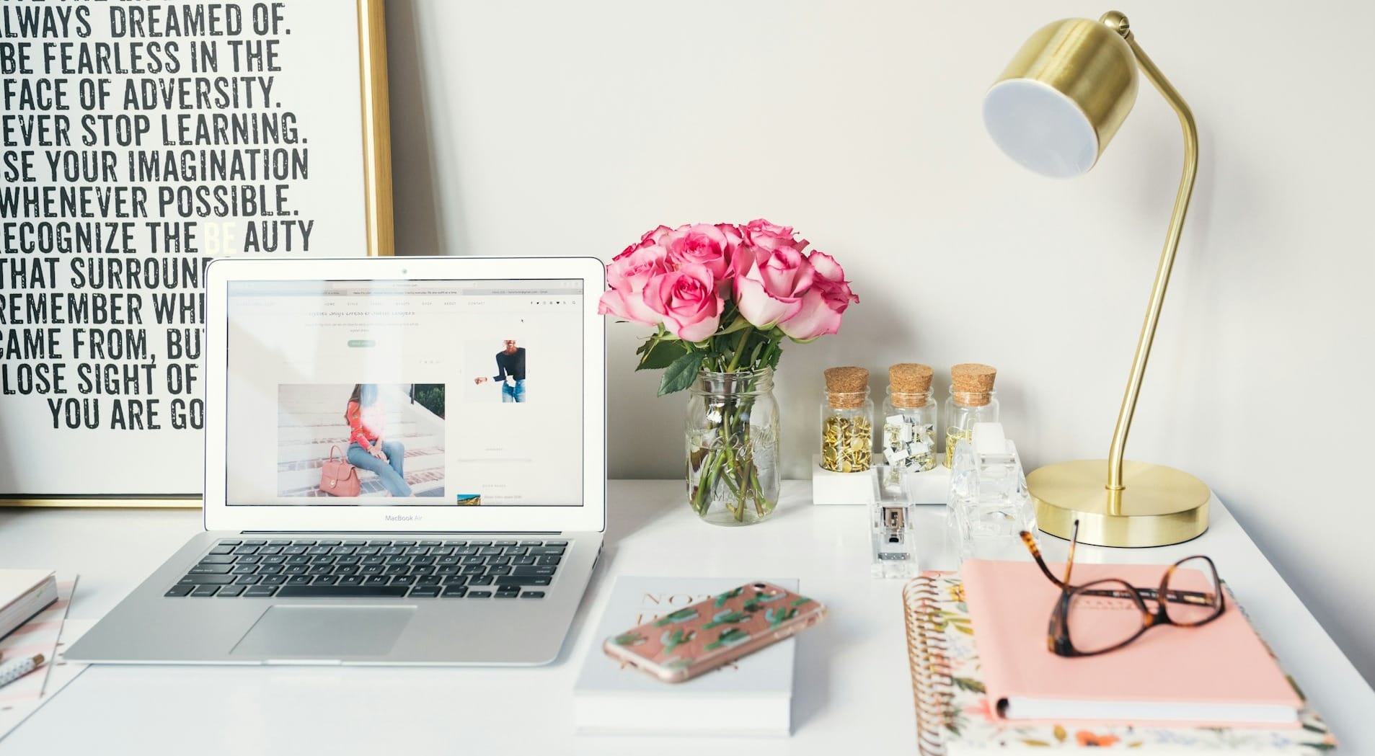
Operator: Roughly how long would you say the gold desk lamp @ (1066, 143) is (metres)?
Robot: 0.380 metres
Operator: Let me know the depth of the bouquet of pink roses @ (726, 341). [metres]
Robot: 1.065 metres
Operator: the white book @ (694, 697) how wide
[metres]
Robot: 0.123 metres
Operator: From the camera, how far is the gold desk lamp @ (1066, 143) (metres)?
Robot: 0.950 metres
